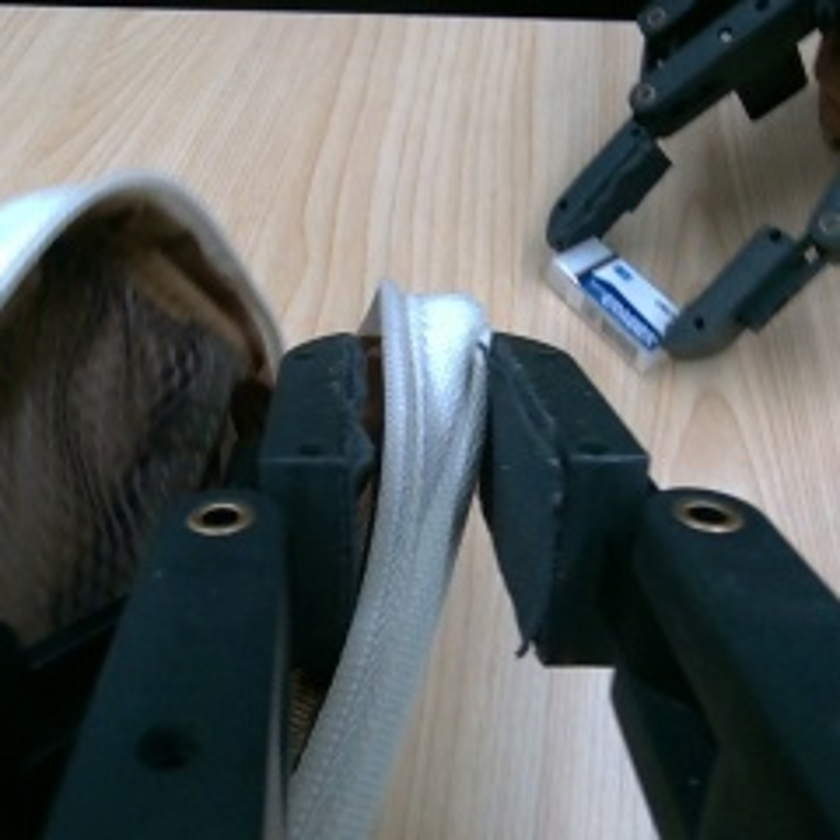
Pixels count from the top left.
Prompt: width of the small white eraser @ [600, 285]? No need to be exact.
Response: Around 2 cm

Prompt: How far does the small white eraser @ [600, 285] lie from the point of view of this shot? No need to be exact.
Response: Around 22 cm

